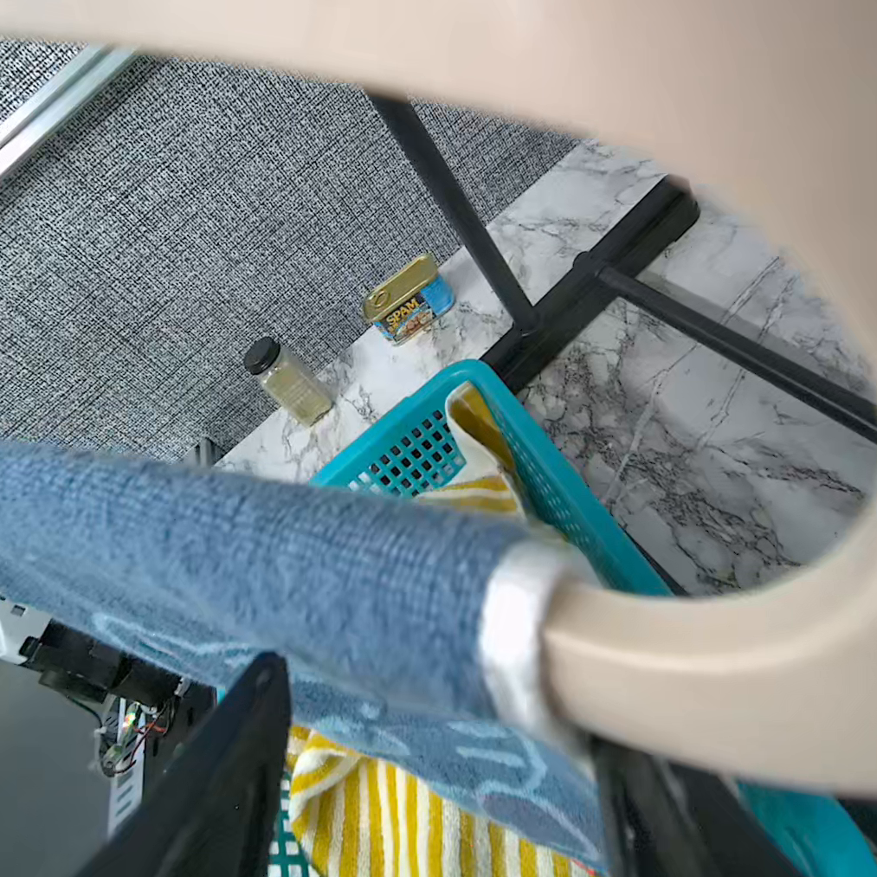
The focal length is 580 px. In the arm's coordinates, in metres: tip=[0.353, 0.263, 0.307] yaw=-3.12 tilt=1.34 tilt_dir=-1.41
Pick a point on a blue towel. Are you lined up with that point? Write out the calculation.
Blue towel: at (279, 559)
Going straight down, the gripper lands at: (443, 689)
Error right in the picture: about -0.008 m
Error up in the picture: about 0.007 m
Picture right, in the arm's axes = (cos(yaw), sin(yaw)) = (cos(-3.12), sin(-3.12)) = (-1.000, -0.022)
Picture up, in the arm's axes = (-sin(yaw), cos(yaw)) = (0.022, -1.000)
Move = error right * picture right + error up * picture up = -0.008 * (-1.000, -0.022) + 0.007 * (0.022, -1.000) = (0.008, -0.007) m
New position = tip + move = (0.353, 0.263) + (0.008, -0.007) = (0.361, 0.256) m
Length of the move = sqrt(0.008^2 + (-0.007)^2) = 0.011 m
Lined up (within 0.02 m)? 0.011 < 0.02, so yes
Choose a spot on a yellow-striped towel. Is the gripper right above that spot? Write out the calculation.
Yellow-striped towel: at (383, 834)
Going straight down, the gripper lands at: (443, 689)
Error right in the picture: about -0.175 m
Error up in the picture: about 0.038 m, ignoring height (the point only appears below the landing spot because of the viewpoint)
Picture right, in the arm's axes = (cos(yaw), sin(yaw)) = (cos(-3.12), sin(-3.12)) = (-1.000, -0.022)
Picture up, in the arm's axes = (-sin(yaw), cos(yaw)) = (0.022, -1.000)
Move = error right * picture right + error up * picture up = -0.175 * (-1.000, -0.022) + 0.038 * (0.022, -1.000) = (0.176, -0.034) m
New position = tip + move = (0.353, 0.263) + (0.176, -0.034) = (0.529, 0.229) m
Length of the move = sqrt(0.176^2 + (-0.034)^2) = 0.179 m
Lined up (within 0.02 m)? 0.179 >= 0.02, so no
